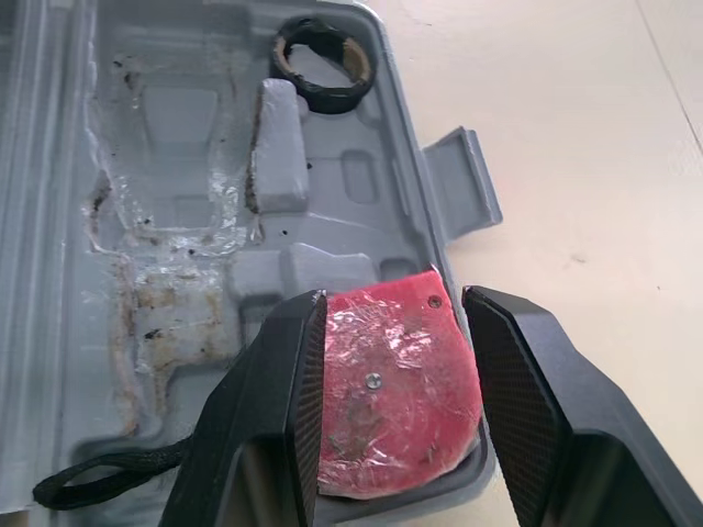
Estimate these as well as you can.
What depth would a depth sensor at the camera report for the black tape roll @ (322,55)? In this image, the depth of the black tape roll @ (322,55) is roughly 18 centimetres.
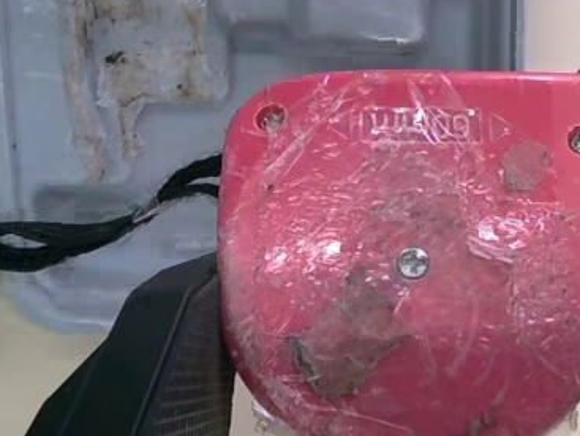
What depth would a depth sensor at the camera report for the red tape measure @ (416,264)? In this image, the depth of the red tape measure @ (416,264) is roughly 9 centimetres.
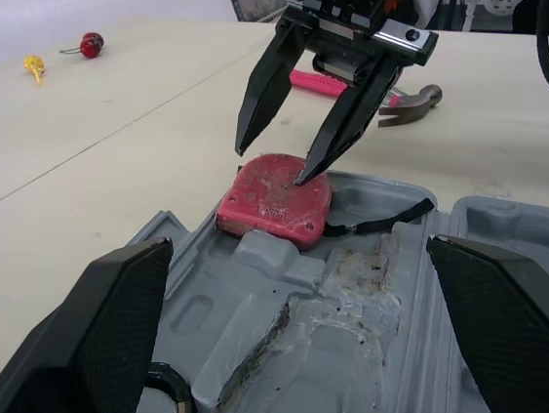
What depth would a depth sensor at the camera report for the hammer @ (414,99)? In this image, the depth of the hammer @ (414,99) is roughly 34 centimetres.
